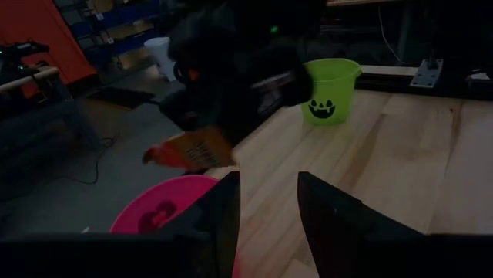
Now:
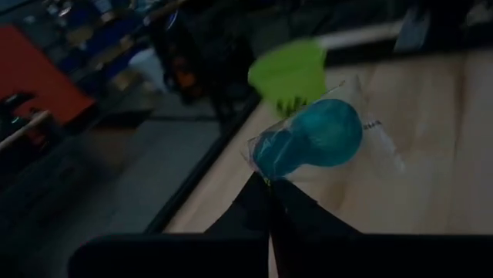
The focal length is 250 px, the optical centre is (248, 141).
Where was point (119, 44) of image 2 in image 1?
[133, 25]
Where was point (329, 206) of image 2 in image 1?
[345, 185]
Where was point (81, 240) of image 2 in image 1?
[54, 201]
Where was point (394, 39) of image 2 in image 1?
[411, 77]
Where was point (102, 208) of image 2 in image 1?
[83, 175]
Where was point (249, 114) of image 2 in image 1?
[277, 109]
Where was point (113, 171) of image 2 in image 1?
[102, 143]
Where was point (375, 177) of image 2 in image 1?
[384, 171]
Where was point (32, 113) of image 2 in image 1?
[39, 66]
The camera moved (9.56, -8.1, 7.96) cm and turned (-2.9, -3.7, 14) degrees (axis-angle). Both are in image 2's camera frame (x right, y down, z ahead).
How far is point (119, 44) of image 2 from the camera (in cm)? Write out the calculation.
Match in image 1: (133, 25)
Lens distortion: small
With the camera's turn undone = (133, 25) rotated by (2.9, 3.7, -14) degrees = (124, 43)
Parallax in x = 124 − 119 = 5 px, too small to triangulate
Estimated depth ≈ 469.4 cm
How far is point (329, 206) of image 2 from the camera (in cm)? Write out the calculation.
Match in image 1: (345, 185)
Lens distortion: small
With the camera's turn undone = (345, 185) rotated by (2.9, 3.7, -14) degrees = (370, 146)
Parallax in y = 146 − 206 = -60 px
Pixels from centre = 146 − 141 = 5 px
Depth = (focal length × move down − pixels from centre × move ahead) / parallax = (250 × (-8.1) − 5 × 7.96) / (-60) = (-2025 − 39.8) / (-60) = -2064.8 / (-60) = 34.4 cm
